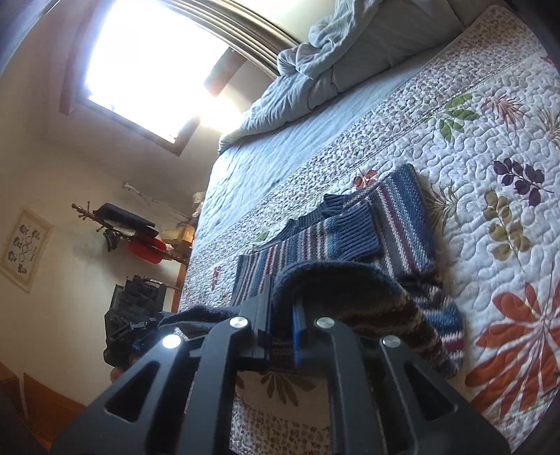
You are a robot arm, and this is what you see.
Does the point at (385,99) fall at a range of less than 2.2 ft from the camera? Yes
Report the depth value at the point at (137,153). It's roughly 6.8 ft from the lens.
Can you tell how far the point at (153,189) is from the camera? The depth is 8.3 ft.
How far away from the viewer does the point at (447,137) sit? Its depth is about 0.8 ft.
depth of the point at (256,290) It's roughly 1.6 ft from the lens.
